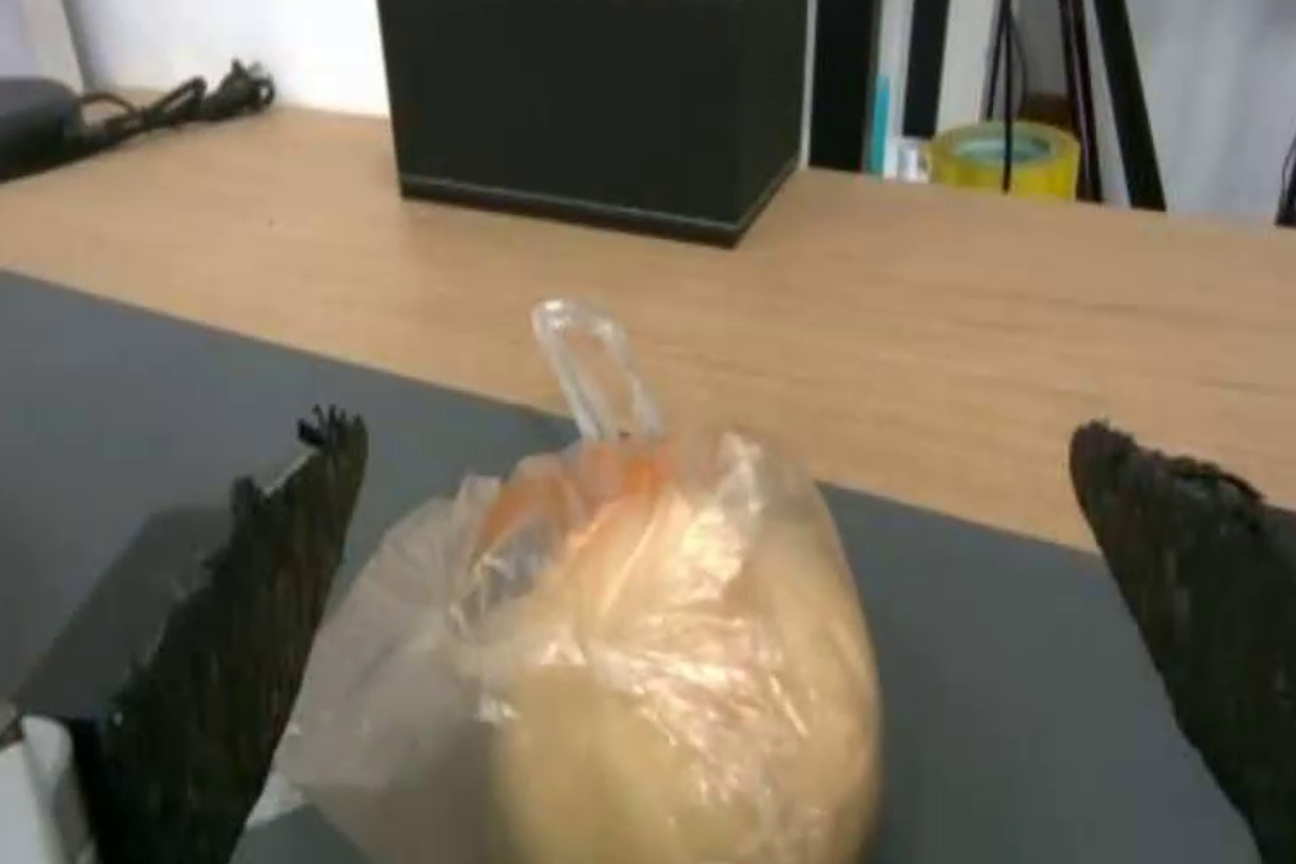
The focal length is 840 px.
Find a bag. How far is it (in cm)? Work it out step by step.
Pixel: (587, 715)
Endpoints: (393, 530), (862, 844)
Size in the image = sqrt((862 - 393)**2 + (844 - 530)**2) = 564 px
Real size ~ 10.5 cm
Depth = focal length * real size / size in the image = 840 * 10.5 / 564 = 15.6 cm
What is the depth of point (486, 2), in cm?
41.4
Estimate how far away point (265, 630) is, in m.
0.095
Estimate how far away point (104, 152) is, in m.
0.576
